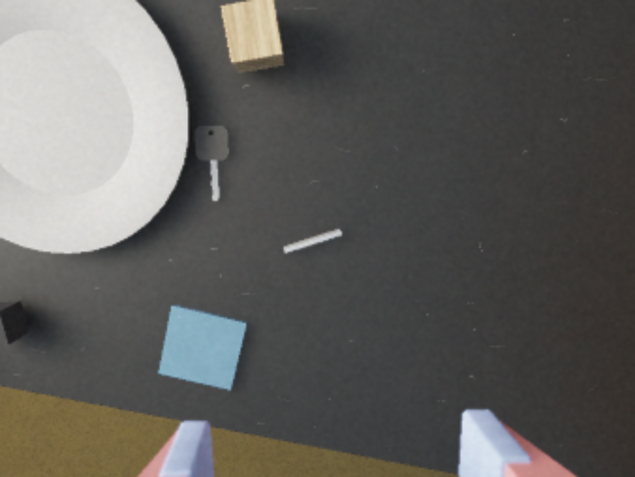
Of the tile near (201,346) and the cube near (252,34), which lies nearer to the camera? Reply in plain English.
Going with the cube.
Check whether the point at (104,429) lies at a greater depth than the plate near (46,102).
yep
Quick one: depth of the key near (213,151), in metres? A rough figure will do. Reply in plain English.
The depth is 0.36 m.
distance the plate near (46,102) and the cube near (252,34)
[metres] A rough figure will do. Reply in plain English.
~0.17 m
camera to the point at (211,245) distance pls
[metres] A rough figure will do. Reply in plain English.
That's 0.37 m.
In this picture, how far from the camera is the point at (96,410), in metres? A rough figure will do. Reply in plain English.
I'd estimate 1.37 m.
